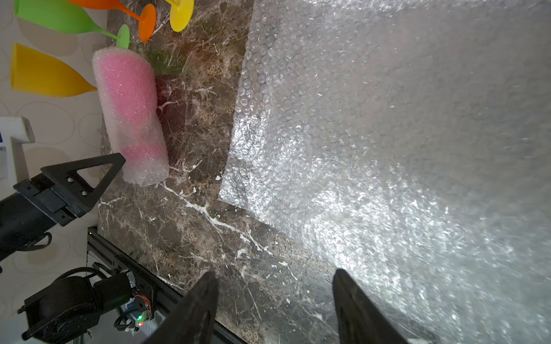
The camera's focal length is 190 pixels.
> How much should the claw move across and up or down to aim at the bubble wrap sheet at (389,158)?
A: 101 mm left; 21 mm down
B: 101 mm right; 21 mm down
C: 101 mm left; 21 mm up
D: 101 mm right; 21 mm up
D
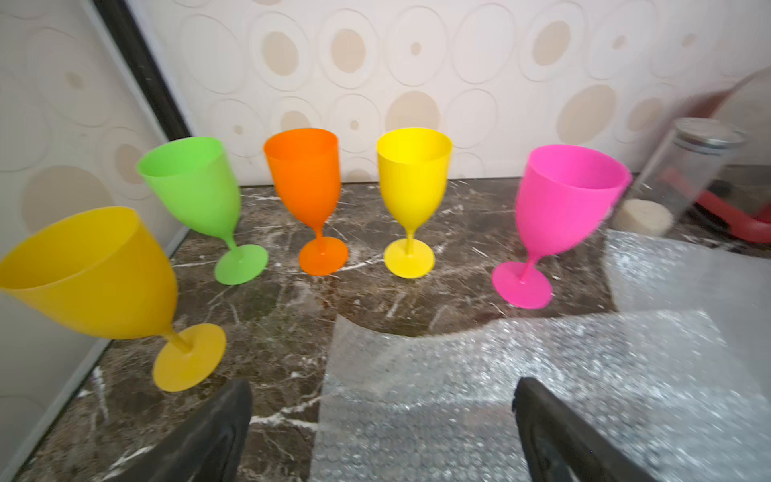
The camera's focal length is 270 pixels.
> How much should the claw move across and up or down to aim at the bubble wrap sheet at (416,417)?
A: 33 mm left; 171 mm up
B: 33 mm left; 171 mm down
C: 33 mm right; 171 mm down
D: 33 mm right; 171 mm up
C
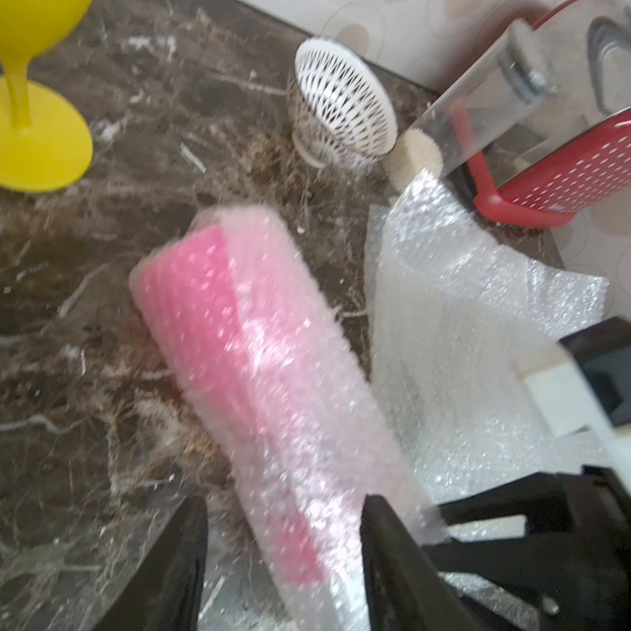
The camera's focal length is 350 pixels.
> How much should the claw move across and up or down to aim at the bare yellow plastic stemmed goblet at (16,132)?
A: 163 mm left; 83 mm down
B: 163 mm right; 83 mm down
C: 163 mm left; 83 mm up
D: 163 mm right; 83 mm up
C
